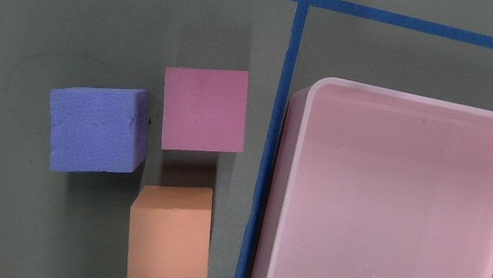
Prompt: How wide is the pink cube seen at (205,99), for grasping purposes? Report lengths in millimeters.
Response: 58 mm.

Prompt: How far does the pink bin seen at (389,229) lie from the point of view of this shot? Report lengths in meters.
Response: 0.364 m.

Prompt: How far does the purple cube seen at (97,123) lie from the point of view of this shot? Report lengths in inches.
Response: 11.2 in.

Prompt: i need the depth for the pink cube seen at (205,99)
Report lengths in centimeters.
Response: 28.7 cm.

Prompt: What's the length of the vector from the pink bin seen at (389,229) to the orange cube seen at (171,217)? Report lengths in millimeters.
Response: 202 mm.

